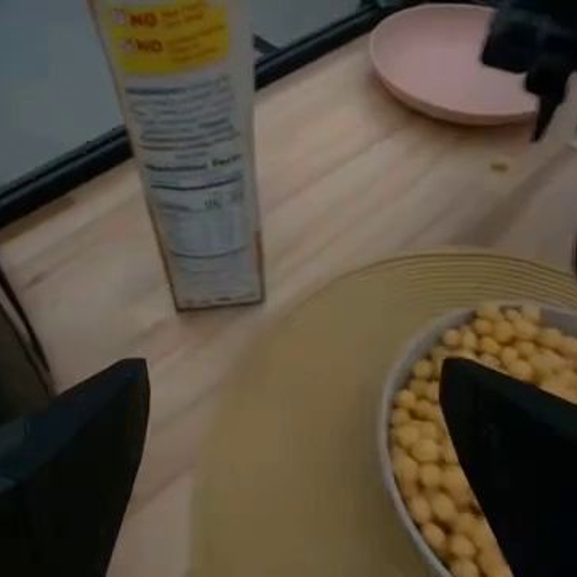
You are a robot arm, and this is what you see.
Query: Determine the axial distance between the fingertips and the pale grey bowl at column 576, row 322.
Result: approximately 167 mm
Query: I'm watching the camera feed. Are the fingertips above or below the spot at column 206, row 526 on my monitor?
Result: above
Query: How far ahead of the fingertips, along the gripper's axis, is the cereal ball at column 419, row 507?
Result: approximately 89 mm
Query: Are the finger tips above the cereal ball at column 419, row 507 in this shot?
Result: yes
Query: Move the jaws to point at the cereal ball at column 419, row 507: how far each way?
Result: 62 mm to the right, 114 mm down
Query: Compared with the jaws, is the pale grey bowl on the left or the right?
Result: right
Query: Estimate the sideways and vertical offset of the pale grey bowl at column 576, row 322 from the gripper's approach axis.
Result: 167 mm to the right, 58 mm down
